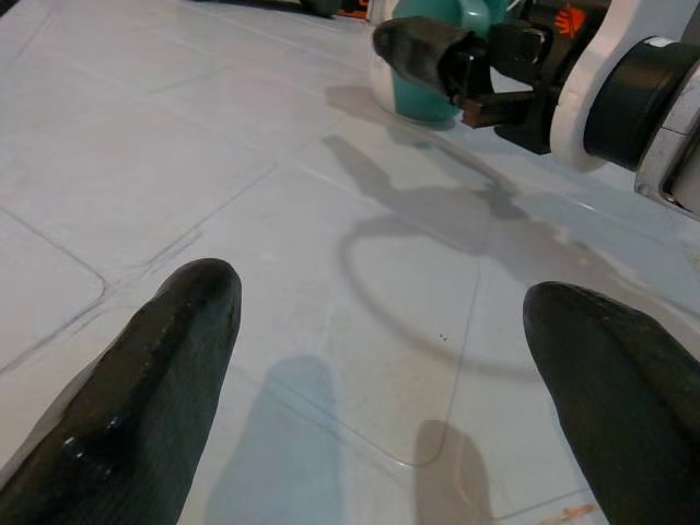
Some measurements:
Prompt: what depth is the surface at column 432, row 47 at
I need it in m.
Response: Approximately 0.183m.

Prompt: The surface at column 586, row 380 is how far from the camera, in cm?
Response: That's 7.7cm.

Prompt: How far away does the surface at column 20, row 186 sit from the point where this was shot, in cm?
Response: The surface at column 20, row 186 sits about 17.1cm away.

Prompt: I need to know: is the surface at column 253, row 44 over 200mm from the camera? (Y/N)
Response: Y

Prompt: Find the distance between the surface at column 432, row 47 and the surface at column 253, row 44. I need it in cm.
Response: ~24.4cm

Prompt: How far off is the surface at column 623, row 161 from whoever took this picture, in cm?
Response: Roughly 16.3cm.

